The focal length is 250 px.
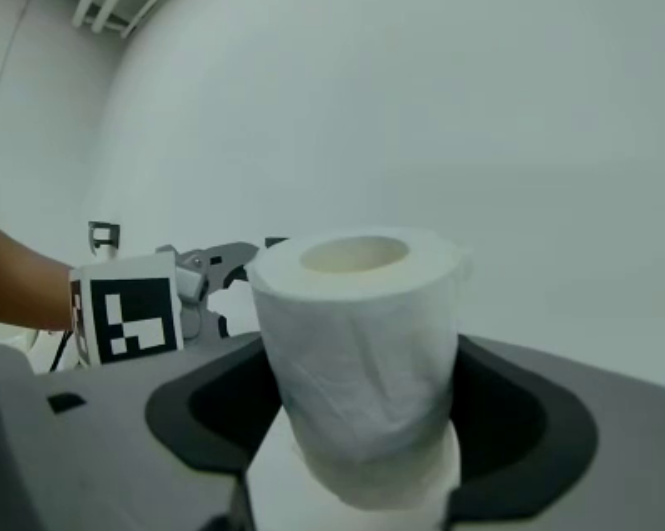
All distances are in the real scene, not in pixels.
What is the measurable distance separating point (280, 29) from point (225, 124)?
0.262 m

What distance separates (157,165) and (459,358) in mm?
923

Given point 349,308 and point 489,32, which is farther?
point 489,32

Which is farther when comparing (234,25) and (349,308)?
(234,25)

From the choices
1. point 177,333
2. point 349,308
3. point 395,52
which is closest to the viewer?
point 349,308

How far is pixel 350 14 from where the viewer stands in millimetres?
333

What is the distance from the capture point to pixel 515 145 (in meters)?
0.238

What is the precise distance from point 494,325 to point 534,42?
1.302 ft

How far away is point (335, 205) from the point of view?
375 mm

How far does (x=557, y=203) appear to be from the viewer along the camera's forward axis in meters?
0.220

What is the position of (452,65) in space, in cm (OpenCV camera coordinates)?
(17.0, -28.2, 26.2)

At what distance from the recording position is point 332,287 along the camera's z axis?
76mm

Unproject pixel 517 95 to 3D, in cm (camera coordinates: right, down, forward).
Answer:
(23.9, -21.2, 22.5)

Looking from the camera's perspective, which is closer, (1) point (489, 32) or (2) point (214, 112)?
(1) point (489, 32)

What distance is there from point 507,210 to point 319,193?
0.273 metres

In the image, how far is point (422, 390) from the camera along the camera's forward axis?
0.086 m

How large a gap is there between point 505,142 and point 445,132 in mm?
81

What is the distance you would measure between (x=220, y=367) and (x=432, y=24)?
48.9cm

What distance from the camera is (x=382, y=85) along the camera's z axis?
0.319 meters

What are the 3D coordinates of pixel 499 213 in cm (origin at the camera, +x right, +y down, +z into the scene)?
(20.0, -5.6, 25.9)

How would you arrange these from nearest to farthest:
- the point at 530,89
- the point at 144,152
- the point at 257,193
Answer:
the point at 530,89
the point at 257,193
the point at 144,152

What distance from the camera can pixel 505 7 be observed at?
0.657 ft

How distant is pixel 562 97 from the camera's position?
0.636 feet
